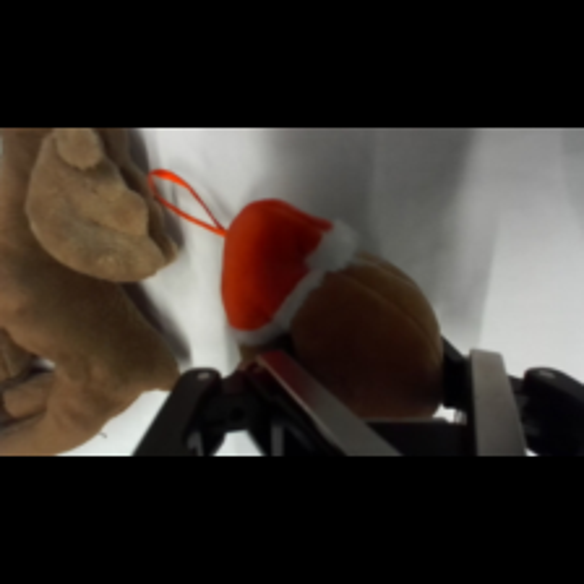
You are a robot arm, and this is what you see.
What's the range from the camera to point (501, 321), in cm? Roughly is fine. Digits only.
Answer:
19
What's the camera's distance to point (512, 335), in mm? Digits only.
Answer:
189
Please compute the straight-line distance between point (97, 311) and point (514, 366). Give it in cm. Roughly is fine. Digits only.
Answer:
24
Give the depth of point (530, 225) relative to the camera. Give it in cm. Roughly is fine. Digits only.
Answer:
17
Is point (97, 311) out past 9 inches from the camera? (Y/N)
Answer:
N.
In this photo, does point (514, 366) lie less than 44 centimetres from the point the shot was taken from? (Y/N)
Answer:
Y.
